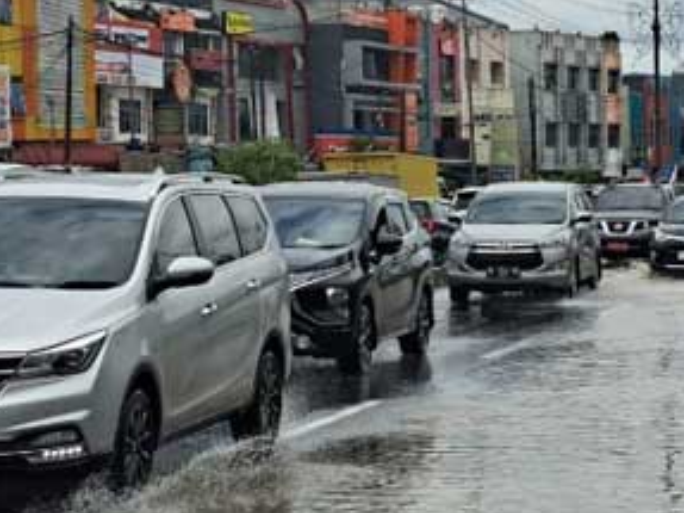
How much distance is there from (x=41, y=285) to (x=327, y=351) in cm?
730

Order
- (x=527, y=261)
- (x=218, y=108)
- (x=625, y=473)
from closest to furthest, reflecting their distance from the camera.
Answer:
(x=625, y=473) → (x=527, y=261) → (x=218, y=108)

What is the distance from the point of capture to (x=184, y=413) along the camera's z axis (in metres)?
11.1

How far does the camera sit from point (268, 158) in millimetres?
60605

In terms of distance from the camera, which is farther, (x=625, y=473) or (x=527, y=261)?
(x=527, y=261)

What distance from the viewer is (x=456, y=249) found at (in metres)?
27.5

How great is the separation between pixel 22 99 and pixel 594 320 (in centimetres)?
4382

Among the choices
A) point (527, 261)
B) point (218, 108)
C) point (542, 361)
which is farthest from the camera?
point (218, 108)

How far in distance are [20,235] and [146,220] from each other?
28.0 inches

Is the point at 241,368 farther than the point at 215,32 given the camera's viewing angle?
No

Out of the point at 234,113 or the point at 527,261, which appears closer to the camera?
the point at 527,261

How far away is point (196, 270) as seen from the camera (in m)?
10.8

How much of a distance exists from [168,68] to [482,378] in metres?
57.5

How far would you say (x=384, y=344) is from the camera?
69.6 ft

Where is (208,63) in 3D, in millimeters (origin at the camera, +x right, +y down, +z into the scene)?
(-5303, -7698, 76776)

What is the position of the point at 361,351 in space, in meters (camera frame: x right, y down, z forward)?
(0.18, 0.88, 17.81)

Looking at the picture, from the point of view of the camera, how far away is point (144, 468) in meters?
10.5

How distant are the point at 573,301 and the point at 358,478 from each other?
17117 mm

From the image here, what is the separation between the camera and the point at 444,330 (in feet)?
77.4

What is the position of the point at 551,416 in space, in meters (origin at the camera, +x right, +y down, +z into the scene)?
(1.59, 1.22, 14.54)

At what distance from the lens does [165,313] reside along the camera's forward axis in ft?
35.4

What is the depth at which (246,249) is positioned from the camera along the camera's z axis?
42.3 feet

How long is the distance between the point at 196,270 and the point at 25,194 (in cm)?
132
